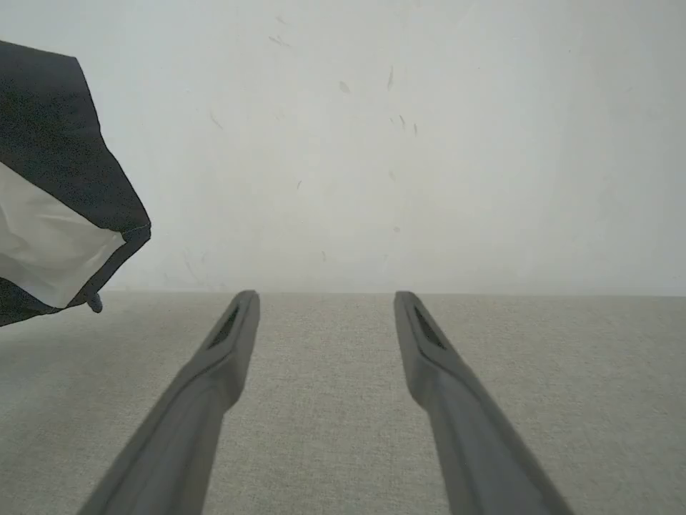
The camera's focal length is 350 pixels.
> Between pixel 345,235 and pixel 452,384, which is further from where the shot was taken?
Pixel 345,235
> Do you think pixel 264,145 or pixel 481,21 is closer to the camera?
Pixel 481,21
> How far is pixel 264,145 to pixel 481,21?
13.0 inches
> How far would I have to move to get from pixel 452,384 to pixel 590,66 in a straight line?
20.9 inches
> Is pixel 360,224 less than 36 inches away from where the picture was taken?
Yes
